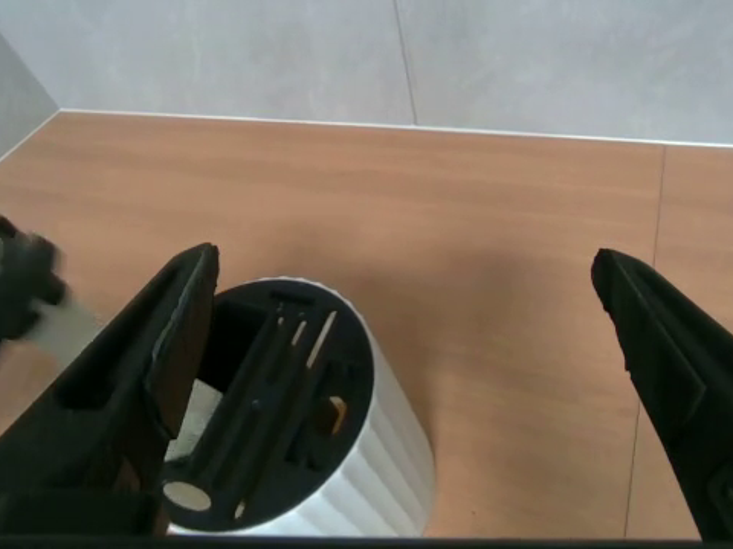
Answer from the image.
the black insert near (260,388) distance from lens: 27.6 centimeters.
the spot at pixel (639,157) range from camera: 60.3 centimeters.
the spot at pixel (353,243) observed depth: 65.2 centimeters.
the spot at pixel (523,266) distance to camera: 56.3 centimeters.
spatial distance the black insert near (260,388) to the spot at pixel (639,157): 54.7 centimeters.
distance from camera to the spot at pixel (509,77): 60.8 centimeters.
